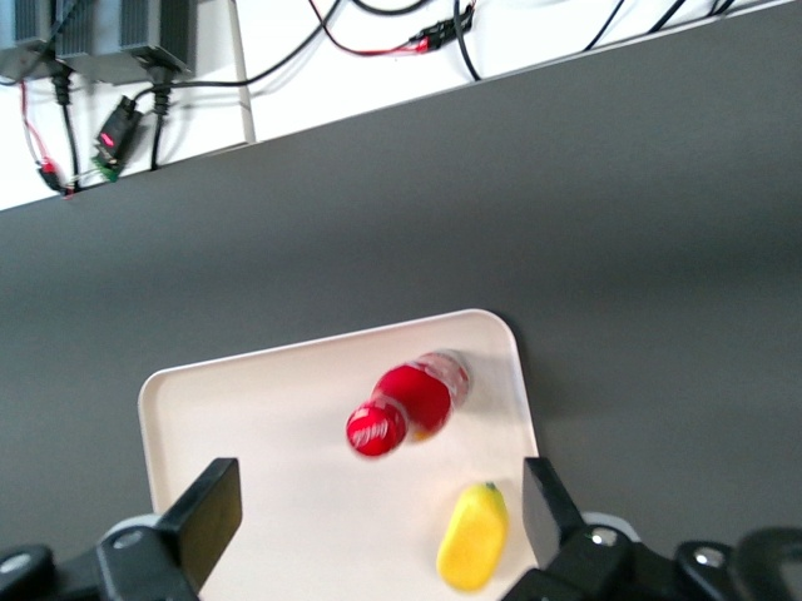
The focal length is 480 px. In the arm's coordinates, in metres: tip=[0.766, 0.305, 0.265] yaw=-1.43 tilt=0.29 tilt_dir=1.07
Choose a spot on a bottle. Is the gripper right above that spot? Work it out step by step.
Bottle: at (407, 406)
Going straight down, the gripper lands at: (470, 377)
Error right in the picture: about -0.026 m
Error up in the picture: about -0.005 m
Picture right, in the arm's axes = (cos(yaw), sin(yaw)) = (cos(-1.43), sin(-1.43)) = (0.140, -0.990)
Picture up, in the arm's axes = (-sin(yaw), cos(yaw)) = (0.990, 0.140)
Move = error right * picture right + error up * picture up = -0.026 * (0.140, -0.990) + (-0.005) * (0.990, 0.140) = (-0.009, 0.025) m
Goal = tip + move = (0.766, 0.305) + (-0.009, 0.025) = (0.757, 0.330) m
Distance to move = sqrt((-0.009)^2 + 0.025^2) = 0.027 m
Lined up (within 0.02 m)? 0.027 >= 0.02, so no
